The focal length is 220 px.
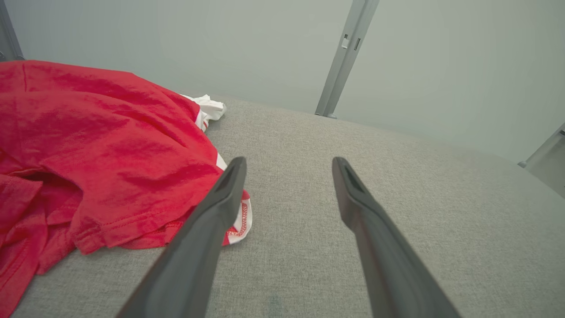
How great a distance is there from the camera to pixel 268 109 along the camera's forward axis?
1.395ft

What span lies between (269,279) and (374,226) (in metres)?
0.137

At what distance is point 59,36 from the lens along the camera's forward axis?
23.70 inches

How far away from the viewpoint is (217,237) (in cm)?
7.2

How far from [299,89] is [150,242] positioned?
24.97 inches

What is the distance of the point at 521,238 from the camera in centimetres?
27.8

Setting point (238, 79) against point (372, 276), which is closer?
point (372, 276)

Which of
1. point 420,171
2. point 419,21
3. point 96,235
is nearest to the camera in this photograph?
point 96,235

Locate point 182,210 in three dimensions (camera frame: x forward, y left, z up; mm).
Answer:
(178, 81, -48)

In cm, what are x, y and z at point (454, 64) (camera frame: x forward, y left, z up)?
(68.2, -56.2, 28.3)

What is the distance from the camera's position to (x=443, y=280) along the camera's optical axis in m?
0.205

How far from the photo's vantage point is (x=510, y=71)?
0.694m

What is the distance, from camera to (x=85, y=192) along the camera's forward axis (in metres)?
0.147

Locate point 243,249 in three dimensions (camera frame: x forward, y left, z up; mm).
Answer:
(187, 33, -85)

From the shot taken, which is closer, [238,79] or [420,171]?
[420,171]

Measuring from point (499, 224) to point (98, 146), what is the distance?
483mm

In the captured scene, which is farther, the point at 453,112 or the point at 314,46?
the point at 453,112

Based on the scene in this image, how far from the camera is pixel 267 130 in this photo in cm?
34.3

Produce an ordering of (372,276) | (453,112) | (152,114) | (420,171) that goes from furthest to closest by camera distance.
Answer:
(453,112) > (420,171) > (152,114) > (372,276)

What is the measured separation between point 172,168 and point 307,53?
584mm

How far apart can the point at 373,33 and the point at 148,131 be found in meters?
0.670

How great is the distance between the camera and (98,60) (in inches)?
25.49
